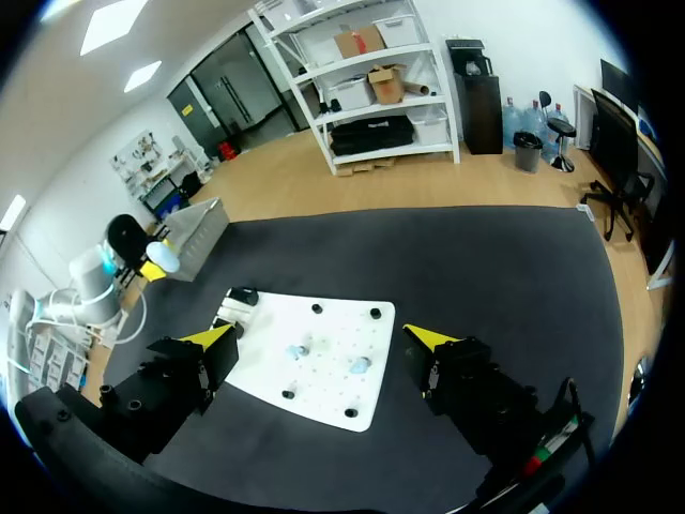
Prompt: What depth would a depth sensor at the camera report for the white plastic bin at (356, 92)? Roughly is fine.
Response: That's 140 centimeters.

